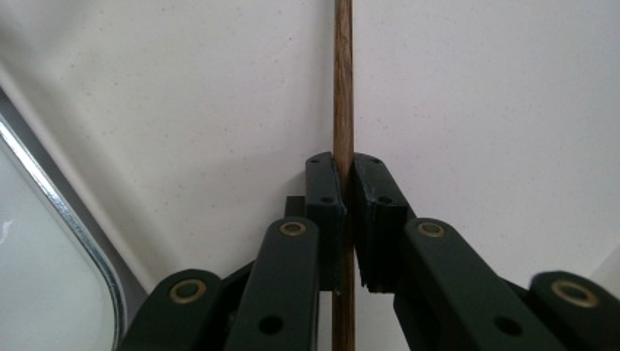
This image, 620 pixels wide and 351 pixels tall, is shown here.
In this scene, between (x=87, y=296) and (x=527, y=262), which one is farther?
(x=527, y=262)

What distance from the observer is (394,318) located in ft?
0.387

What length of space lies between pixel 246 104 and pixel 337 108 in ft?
0.100

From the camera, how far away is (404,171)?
122mm

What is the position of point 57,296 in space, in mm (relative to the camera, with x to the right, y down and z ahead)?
(-70, 34, 88)

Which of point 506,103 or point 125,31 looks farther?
point 506,103

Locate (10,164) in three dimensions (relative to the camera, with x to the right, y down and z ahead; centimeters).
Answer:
(-8.2, -0.3, 8.6)

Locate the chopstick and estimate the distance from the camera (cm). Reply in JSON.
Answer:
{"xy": [344, 110], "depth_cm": 10.6}

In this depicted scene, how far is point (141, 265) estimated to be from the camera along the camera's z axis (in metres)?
0.086

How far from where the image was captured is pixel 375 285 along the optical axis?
80 millimetres

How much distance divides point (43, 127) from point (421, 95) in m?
0.124

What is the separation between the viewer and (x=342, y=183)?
9.3 cm

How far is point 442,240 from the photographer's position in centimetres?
6.8

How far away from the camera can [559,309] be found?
5.2cm

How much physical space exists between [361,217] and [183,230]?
5.4cm

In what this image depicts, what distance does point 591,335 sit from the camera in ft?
0.157

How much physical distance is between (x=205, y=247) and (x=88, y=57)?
0.213 feet

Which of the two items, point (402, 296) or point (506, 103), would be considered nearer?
point (402, 296)
